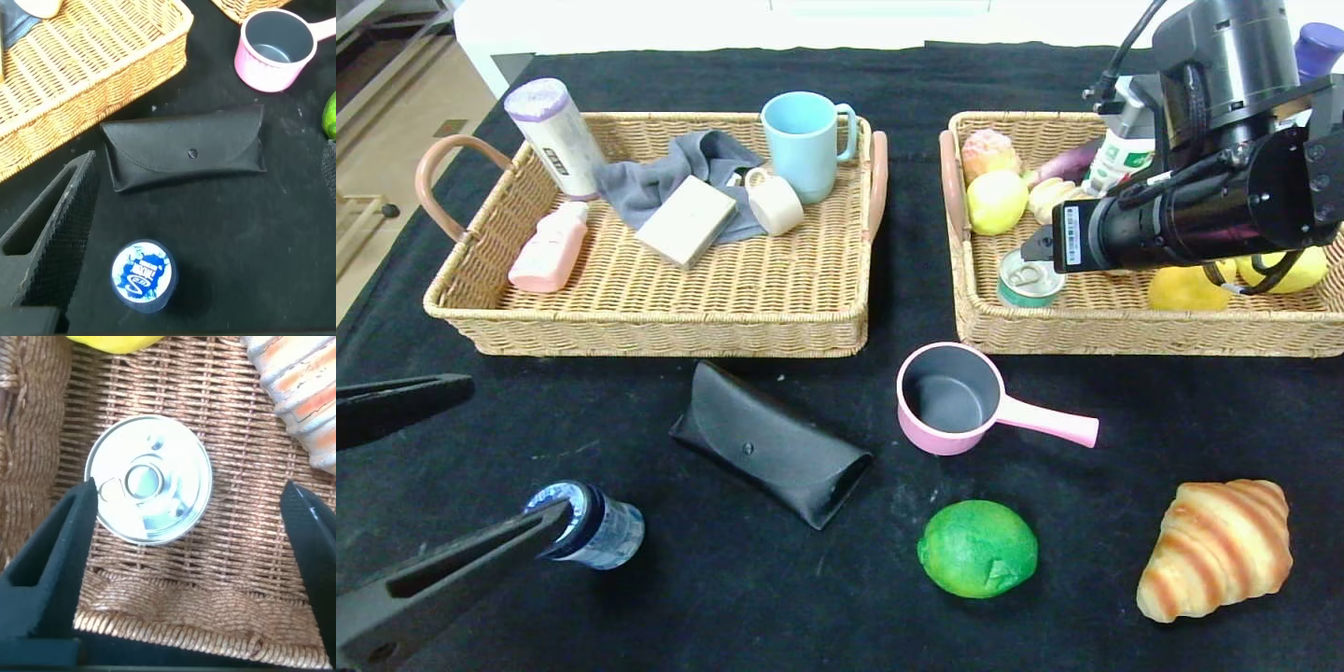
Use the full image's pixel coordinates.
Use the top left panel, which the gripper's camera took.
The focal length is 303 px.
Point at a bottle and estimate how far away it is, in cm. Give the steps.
Location: (143, 274)
Endpoints: (120, 250), (168, 299)
Size in pixels = √((168 − 120)² + (299 − 250)²) = 69 px
Real size ≈ 4.7 cm
Distance = focal length × real size ÷ size in pixels = 303 × 4.7 ÷ 69 = 20.6 cm
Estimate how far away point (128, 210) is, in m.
0.305
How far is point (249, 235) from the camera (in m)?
0.304
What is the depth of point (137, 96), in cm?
35.3
